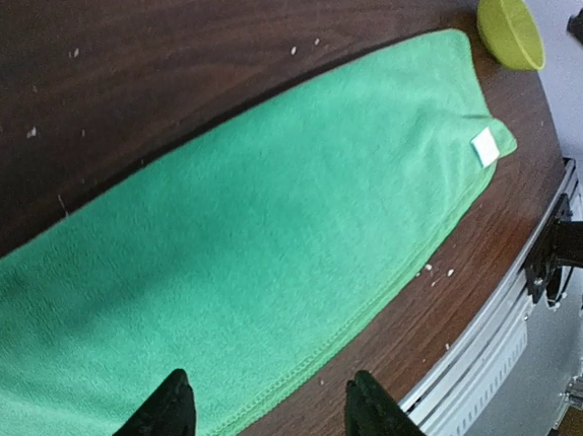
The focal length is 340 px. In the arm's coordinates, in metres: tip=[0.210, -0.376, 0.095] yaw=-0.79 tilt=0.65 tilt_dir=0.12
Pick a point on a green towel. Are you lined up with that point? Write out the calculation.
Green towel: pixel (241, 257)
Going straight down, the gripper lands at: (203, 324)
Offset right in the image ≈ 0.020 m
Offset up in the image ≈ 0.035 m
Image right, in the arm's axes = (cos(yaw), sin(yaw)) = (cos(-0.79), sin(-0.79)) = (0.704, -0.710)
Image up, in the arm's axes = (-sin(yaw), cos(yaw)) = (0.710, 0.704)
Move = offset right × image right + offset up × image up = 0.020 × (0.704, -0.710) + 0.035 × (0.710, 0.704) = (0.039, 0.010) m
Target = tip + move = (0.210, -0.376) + (0.039, 0.010) = (0.249, -0.366) m
Length of the move = √(0.039² + 0.010²) = 0.040 m
Lined up (within 0.02 m)? 0.040 ≥ 0.02, so no
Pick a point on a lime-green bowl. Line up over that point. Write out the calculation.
Lime-green bowl: pixel (509, 32)
Going straight down, the gripper lands at: (203, 324)
Offset right in the image ≈ 0.285 m
Offset up in the image ≈ 0.247 m
Image right, in the arm's axes = (cos(yaw), sin(yaw)) = (cos(-0.79), sin(-0.79)) = (0.704, -0.710)
Image up, in the arm's axes = (-sin(yaw), cos(yaw)) = (0.710, 0.704)
Move = offset right × image right + offset up × image up = 0.285 × (0.704, -0.710) + 0.247 × (0.710, 0.704) = (0.376, -0.028) m
Target = tip + move = (0.210, -0.376) + (0.376, -0.028) = (0.586, -0.404) m
Length of the move = √(0.376² + (-0.028)²) = 0.377 m
Already lined up (within 0.02 m)? 0.377 ≥ 0.02, so no
